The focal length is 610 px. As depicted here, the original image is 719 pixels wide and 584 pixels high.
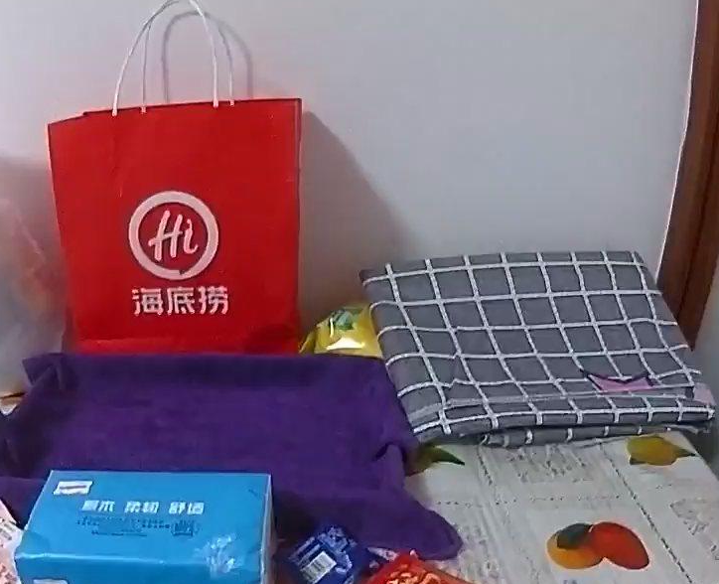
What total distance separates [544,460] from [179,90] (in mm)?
511

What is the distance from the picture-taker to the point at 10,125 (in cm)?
58.7

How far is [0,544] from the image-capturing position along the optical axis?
347 millimetres

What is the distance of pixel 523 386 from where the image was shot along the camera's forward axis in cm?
55.2

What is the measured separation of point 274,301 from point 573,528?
1.099 feet

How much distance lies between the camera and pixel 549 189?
0.69 m

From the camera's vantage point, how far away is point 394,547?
0.39 metres

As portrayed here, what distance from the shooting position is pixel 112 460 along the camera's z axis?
46.8 cm

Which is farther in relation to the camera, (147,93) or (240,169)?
(147,93)

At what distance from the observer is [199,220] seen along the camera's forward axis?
542mm

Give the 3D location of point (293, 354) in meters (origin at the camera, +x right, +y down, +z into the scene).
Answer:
(-0.064, 0.060, 0.592)

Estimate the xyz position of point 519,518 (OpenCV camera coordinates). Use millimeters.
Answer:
(122, 167, 426)

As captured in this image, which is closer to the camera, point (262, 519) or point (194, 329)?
point (262, 519)

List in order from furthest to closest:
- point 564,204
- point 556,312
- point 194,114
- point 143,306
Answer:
point 564,204
point 556,312
point 143,306
point 194,114

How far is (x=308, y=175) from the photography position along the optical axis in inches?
25.75

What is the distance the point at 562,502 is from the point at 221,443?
0.29 meters

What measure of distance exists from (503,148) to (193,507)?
0.51 m

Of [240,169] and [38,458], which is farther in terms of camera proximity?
[240,169]

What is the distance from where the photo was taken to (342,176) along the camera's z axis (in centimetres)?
65.9

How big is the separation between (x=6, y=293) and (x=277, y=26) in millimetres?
376

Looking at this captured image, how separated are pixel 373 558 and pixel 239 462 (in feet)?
0.50

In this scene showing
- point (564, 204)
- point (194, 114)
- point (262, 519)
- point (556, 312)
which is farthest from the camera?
point (564, 204)

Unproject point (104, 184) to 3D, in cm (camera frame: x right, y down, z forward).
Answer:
(-22.8, -10.7, 52.1)
